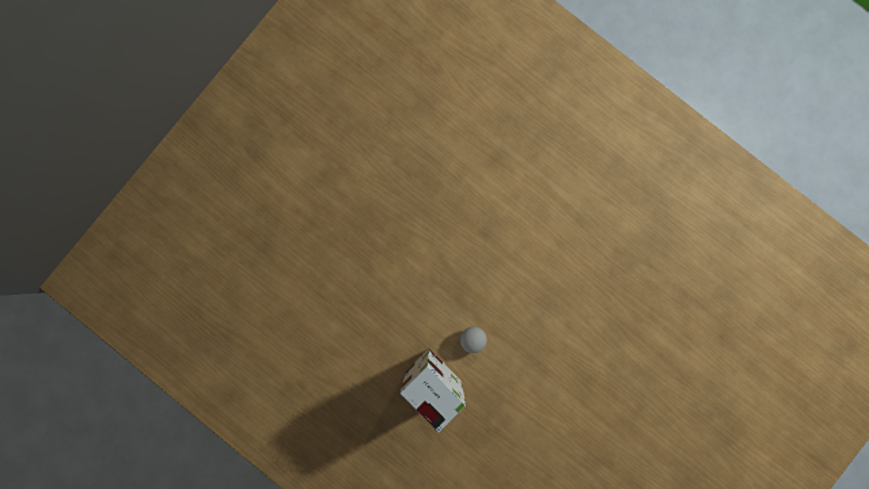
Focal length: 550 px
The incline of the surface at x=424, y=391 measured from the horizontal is 0 degrees.
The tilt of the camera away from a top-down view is 2 degrees.
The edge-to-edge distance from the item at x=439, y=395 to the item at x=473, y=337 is 4 centimetres.
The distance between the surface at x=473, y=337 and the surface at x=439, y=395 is 14 centimetres.
